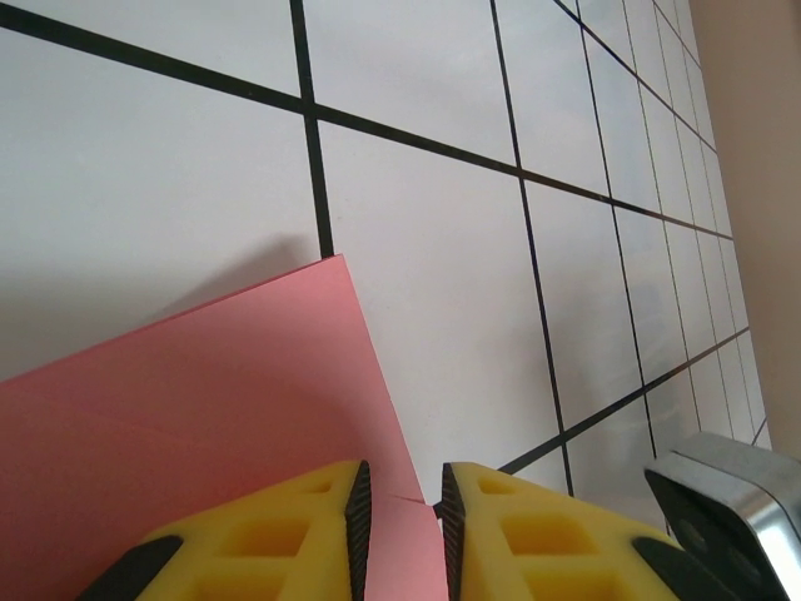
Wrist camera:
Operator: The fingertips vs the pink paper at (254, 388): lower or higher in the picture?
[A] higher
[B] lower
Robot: B
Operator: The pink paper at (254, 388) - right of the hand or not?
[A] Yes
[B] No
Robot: B
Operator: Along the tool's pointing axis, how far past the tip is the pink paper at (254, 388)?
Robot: 0.006 meters
